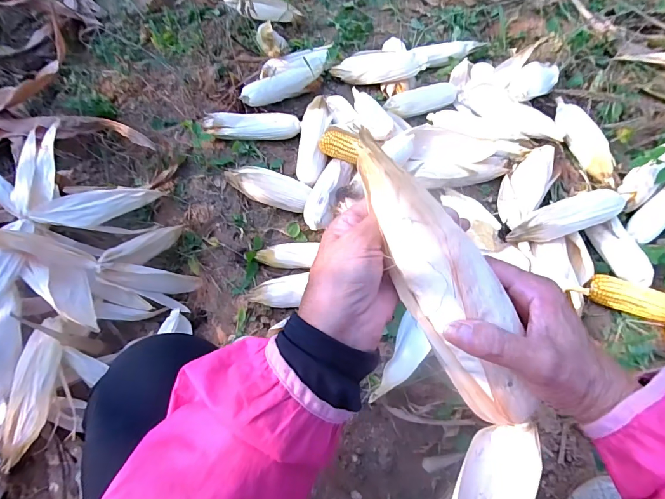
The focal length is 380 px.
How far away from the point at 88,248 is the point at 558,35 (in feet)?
4.002

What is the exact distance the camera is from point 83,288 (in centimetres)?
64.8

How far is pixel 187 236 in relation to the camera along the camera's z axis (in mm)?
816

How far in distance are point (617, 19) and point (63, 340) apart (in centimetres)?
138.2

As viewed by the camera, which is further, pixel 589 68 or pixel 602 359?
pixel 589 68

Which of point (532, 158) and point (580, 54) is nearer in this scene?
point (532, 158)

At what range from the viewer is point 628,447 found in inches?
8.67

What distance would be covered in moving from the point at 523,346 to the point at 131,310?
69.4 centimetres

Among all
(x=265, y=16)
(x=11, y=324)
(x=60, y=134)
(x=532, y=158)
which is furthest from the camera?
(x=265, y=16)

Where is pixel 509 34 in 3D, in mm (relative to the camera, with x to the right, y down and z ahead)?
(496, -601, 1053)

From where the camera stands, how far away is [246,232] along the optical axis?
80.3cm

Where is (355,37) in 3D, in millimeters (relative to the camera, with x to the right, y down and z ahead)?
(64, -597, 1063)

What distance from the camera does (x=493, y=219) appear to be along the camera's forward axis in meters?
0.698

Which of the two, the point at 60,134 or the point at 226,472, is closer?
the point at 226,472

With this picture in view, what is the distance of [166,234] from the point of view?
29.93 inches

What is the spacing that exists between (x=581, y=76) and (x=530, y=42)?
20.6 cm

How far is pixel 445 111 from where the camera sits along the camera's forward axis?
0.924m

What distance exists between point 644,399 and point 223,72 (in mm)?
1027

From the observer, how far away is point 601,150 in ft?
2.471

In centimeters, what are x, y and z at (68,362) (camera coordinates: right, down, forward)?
(-41.9, 17.9, 59.7)

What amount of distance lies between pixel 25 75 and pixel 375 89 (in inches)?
38.43

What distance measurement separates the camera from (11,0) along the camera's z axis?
1.124 m

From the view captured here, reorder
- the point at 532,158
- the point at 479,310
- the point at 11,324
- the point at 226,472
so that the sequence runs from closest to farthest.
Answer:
the point at 226,472 → the point at 479,310 → the point at 11,324 → the point at 532,158
